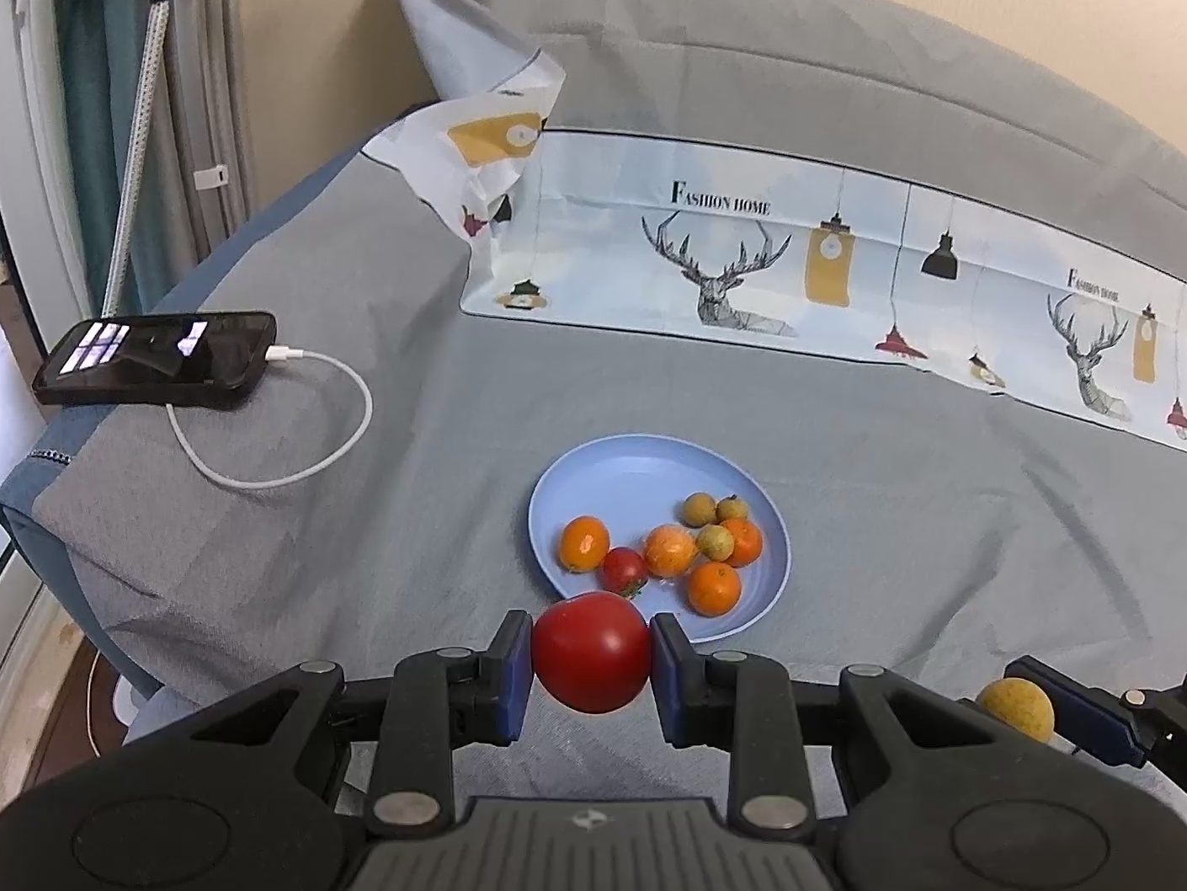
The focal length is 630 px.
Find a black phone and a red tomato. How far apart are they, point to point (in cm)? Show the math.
Black phone: at (208, 359), depth: about 29.9 cm
Red tomato: at (592, 643), depth: about 13.1 cm
Offset across the image: about 23.9 cm
Depth offset = 29.9 - 13.1 = 16.8 cm
Distance = sqrt(offset across the image^2 + depth offset^2) = sqrt(23.9^2 + 16.8^2) = 29.2 cm
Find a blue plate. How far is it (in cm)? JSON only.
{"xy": [629, 480], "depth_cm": 50.3}
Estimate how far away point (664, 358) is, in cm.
64.5
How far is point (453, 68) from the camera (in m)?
0.604
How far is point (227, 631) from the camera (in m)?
0.253
